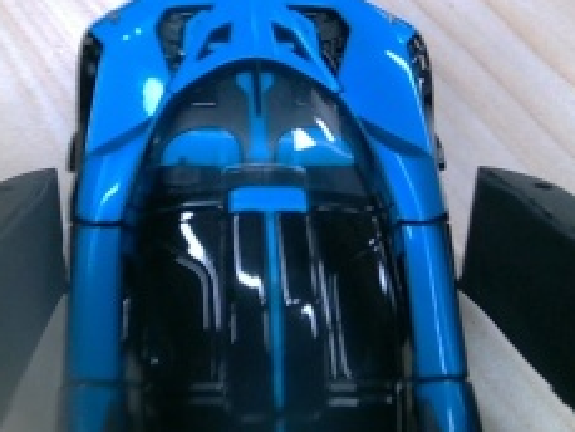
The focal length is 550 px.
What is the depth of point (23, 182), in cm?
8.6
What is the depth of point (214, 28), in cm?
8.7
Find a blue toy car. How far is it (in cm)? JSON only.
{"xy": [264, 330], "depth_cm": 7.0}
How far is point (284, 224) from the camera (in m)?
0.075
